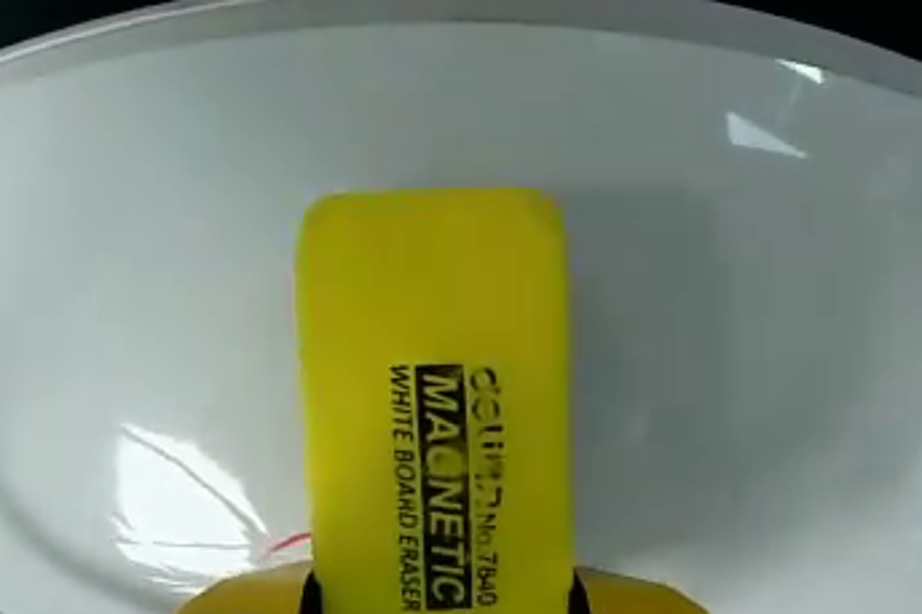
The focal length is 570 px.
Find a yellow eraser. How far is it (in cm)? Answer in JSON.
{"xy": [427, 290], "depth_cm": 9.2}
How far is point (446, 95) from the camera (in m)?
0.131
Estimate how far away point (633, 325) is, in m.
0.130
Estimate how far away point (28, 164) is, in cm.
13.1
